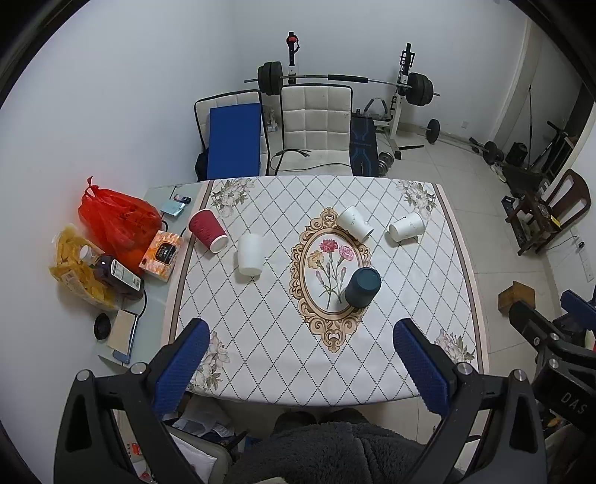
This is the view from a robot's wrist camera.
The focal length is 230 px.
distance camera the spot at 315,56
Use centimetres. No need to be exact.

Approximately 152 centimetres.

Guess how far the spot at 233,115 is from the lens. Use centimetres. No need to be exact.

105 centimetres or so.

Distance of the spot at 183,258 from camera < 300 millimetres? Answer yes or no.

No

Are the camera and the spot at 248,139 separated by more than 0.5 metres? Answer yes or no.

Yes

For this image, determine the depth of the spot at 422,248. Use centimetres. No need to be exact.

Somewhere near 61 centimetres.

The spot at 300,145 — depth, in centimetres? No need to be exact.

It's roughly 129 centimetres from the lens.

